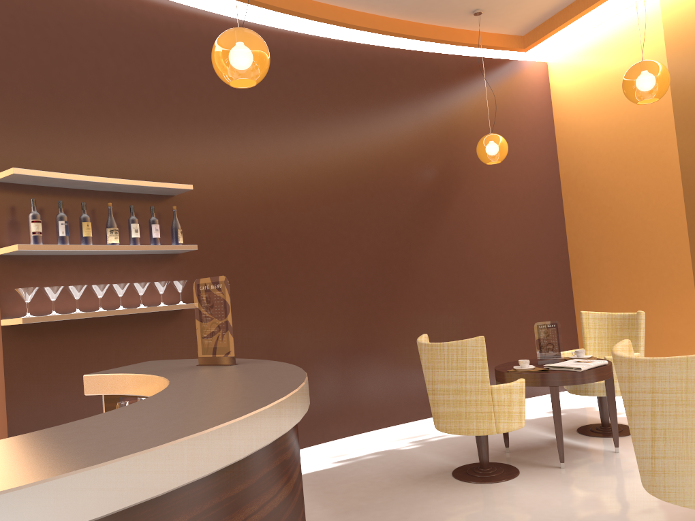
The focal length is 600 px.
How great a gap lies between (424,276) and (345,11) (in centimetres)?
262

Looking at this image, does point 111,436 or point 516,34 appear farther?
point 516,34

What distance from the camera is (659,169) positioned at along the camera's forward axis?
5601mm

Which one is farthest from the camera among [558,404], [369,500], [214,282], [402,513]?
[558,404]

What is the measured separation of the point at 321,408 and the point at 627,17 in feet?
15.4

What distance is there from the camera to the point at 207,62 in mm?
4929

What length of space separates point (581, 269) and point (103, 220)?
16.1 ft

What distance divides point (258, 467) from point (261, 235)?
3580 mm

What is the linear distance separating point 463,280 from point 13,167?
13.7ft

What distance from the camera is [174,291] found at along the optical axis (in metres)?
4.52

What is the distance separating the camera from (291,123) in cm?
539

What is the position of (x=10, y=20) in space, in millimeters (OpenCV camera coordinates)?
(-2127, -1514, 3818)

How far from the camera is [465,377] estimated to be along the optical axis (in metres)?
4.05

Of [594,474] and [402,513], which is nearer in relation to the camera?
[402,513]

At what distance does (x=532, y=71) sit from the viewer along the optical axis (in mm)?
6805

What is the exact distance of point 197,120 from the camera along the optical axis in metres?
4.82

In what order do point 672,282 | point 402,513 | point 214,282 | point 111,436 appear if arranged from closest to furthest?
point 111,436, point 214,282, point 402,513, point 672,282

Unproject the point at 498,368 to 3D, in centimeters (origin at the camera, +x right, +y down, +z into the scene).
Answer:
(120, 86, 481)

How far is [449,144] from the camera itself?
20.6ft

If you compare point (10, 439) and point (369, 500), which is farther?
point (369, 500)

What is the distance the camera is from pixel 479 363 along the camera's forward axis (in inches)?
158

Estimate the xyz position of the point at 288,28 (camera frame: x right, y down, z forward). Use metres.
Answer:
(-0.55, -2.16, 5.61)

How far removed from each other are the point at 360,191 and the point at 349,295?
1.00 metres
